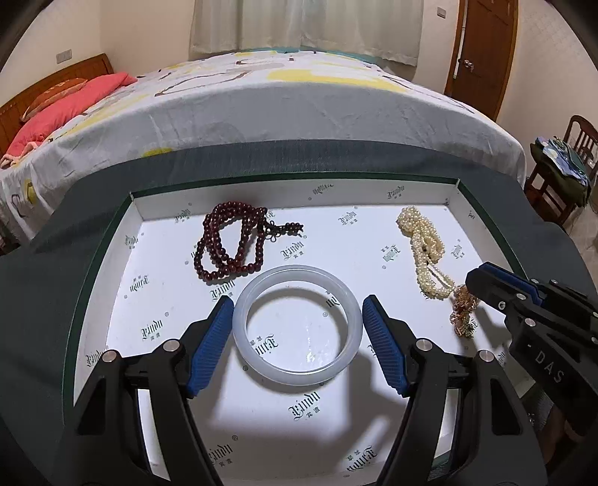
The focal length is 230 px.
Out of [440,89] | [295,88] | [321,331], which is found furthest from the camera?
[440,89]

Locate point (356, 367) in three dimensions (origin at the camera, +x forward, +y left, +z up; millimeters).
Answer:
(117, -33, -74)

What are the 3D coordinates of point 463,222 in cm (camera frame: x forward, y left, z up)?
(19.3, -16.9, 1.9)

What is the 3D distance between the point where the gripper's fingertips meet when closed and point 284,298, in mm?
18

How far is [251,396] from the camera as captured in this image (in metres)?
0.104

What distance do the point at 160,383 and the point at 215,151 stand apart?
31.4 centimetres

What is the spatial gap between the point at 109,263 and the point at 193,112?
0.283 metres

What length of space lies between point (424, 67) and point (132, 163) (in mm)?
2049

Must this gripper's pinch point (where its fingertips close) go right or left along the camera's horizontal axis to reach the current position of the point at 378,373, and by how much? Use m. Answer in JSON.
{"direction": "right", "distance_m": 0.047}

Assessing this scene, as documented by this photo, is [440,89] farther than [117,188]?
Yes

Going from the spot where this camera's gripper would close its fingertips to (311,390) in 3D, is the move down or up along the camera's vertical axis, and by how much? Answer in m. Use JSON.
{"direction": "down", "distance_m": 0.048}

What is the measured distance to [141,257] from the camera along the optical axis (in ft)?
0.528

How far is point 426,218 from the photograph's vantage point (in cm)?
19.6

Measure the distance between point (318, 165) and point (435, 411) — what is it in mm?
268

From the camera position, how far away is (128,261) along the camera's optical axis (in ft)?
0.515

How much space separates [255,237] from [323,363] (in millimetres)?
104

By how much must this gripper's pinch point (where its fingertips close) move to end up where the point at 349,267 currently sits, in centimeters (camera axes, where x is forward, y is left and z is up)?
(3.3, -3.6, 1.6)

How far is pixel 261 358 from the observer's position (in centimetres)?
9.9

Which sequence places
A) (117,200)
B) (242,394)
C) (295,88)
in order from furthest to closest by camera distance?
(295,88), (117,200), (242,394)

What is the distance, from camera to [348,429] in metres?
0.092

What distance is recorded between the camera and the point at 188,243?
0.173 metres

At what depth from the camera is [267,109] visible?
0.310m

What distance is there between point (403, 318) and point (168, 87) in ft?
2.202

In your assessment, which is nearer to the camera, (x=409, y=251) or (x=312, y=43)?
(x=409, y=251)

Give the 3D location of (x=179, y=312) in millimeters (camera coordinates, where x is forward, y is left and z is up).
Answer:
(134, 80, -47)

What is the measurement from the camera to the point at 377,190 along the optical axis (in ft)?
0.648

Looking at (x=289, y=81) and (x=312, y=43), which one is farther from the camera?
(x=312, y=43)
